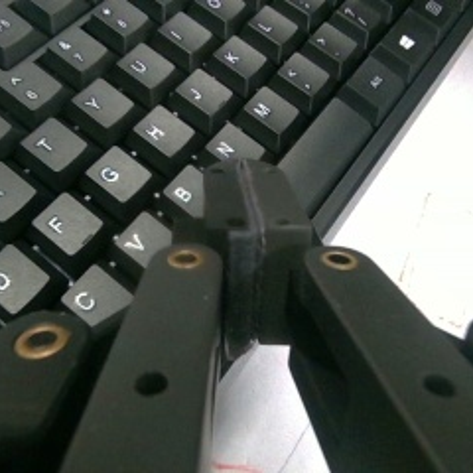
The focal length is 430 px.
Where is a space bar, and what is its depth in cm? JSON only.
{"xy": [320, 156], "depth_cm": 12.9}
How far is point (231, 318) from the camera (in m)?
0.085
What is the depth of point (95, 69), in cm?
12.8
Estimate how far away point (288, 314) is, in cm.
8.4
